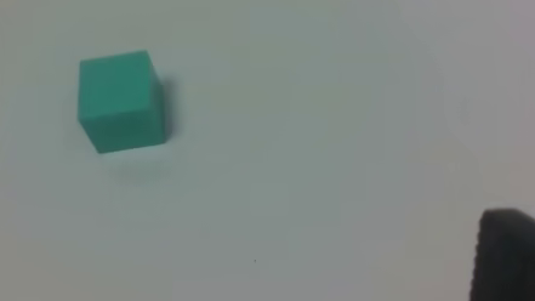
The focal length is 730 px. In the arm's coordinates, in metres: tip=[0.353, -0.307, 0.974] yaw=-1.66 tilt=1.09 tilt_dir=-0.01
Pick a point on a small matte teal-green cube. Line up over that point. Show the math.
Small matte teal-green cube: pixel (119, 86)
Going straight down, the gripper lands: below the image
Gap right in the image ≈ -0.066 m
Gap up in the image ≈ 0.199 m
Image right, in the arm's axes = (cos(yaw), sin(yaw)) = (cos(-1.66), sin(-1.66)) = (-0.089, -0.996)
Image up, in the arm's axes = (-sin(yaw), cos(yaw)) = (0.996, -0.089)
Move = gap right × image right + gap up × image up = -0.066 × (-0.089, -0.996) + 0.199 × (0.996, -0.089) = (0.204, 0.048) m
Goal = tip + move = (0.353, -0.307) + (0.204, 0.048) = (0.557, -0.259) m
Distance to move = √(0.204² + 0.048²) = 0.210 m
Lined up before moving (within 0.02 m)? 0.210 ≥ 0.02, so no
